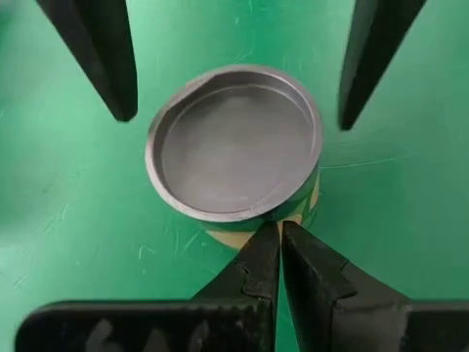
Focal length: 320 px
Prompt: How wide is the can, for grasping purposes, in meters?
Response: 0.057

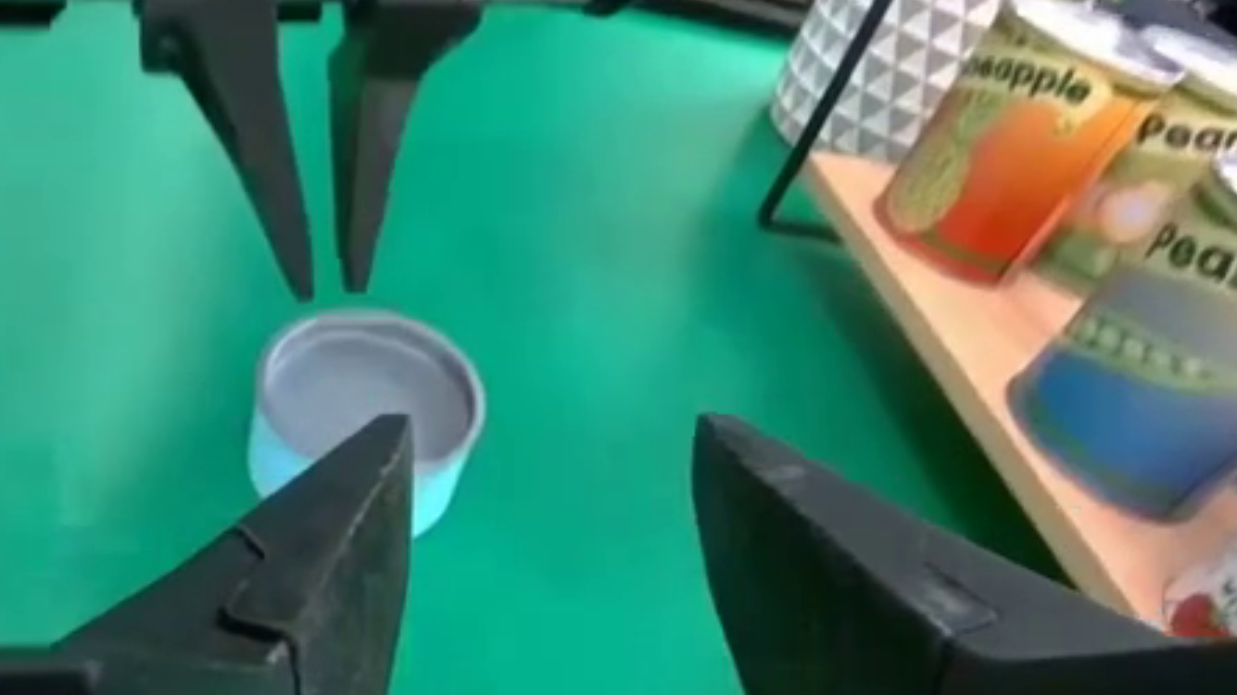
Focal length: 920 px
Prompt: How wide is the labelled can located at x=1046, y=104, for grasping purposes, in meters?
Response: 0.060

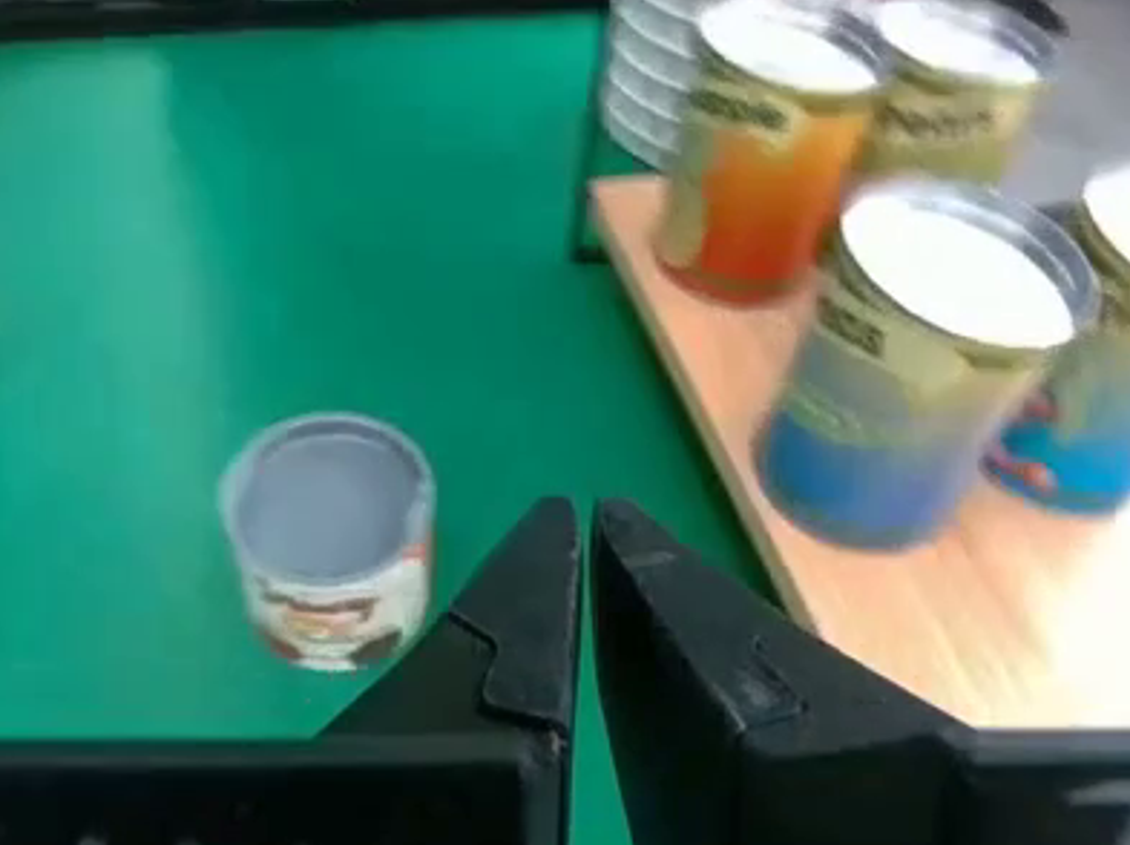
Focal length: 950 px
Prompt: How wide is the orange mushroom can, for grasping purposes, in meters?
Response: 0.059

